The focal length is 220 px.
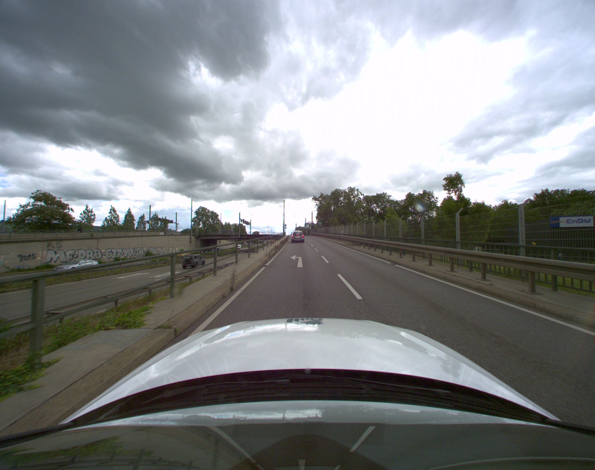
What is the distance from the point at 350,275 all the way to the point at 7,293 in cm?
2160

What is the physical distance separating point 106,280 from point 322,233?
3990 centimetres

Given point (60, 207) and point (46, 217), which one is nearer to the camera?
point (46, 217)

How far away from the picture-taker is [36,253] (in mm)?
28857

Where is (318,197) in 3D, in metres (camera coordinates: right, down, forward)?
(5.29, -10.86, 68.00)

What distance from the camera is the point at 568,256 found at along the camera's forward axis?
4903 mm

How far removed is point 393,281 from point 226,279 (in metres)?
5.16

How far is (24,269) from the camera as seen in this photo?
27416mm

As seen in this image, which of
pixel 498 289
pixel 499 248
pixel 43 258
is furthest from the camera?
pixel 43 258

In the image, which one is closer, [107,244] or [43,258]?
[43,258]

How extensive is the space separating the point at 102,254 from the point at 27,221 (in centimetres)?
1472

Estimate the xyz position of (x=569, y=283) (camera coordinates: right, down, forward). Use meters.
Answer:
(6.11, 1.12, 5.07)

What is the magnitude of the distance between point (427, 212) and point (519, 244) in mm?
5248

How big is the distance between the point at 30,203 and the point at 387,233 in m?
57.7

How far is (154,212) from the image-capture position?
7239 centimetres

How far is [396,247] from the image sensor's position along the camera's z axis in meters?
11.9

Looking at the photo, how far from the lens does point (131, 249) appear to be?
150 ft

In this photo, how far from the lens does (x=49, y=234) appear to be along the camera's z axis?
36.3 meters

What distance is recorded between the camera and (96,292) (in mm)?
13930

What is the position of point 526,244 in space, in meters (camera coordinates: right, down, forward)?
(6.20, 0.28, 6.15)

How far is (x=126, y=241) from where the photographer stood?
146 ft

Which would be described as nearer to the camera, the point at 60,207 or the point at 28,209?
the point at 28,209

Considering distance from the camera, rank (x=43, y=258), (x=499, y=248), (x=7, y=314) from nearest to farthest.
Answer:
(x=499, y=248) → (x=7, y=314) → (x=43, y=258)
